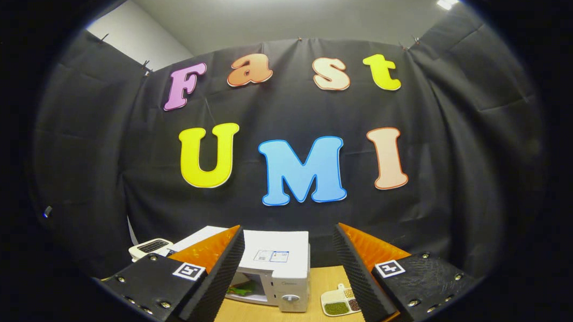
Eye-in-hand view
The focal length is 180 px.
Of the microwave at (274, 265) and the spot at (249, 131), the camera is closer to the microwave at (274, 265).
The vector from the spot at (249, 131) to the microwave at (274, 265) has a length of 23in.
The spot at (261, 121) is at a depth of 28in.
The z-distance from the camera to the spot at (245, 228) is 26in.
